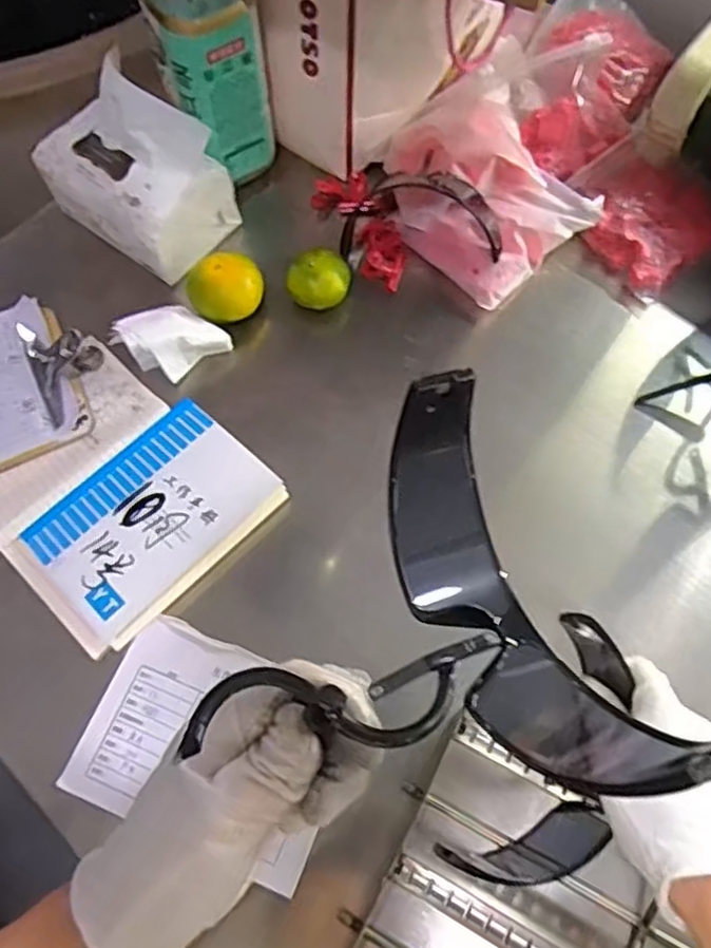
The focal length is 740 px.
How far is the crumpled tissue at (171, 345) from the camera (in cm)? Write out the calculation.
Endpoints: (110, 330), (233, 348)
Real span: about 10.4 cm
Span in the image = sqrt((233 - 110)^2 + (348 - 330)^2) = 124 px
Depth = focal length * real span / span in the image = 740 * 10.4 / 124 = 62.1 cm
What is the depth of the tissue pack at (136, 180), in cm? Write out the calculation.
Endpoints: (74, 116), (221, 244)
Real span: about 16.8 cm
Span in the image = sqrt((221 - 74)^2 + (244 - 116)^2) = 195 px
Depth = focal length * real span / span in the image = 740 * 16.8 / 195 = 63.8 cm
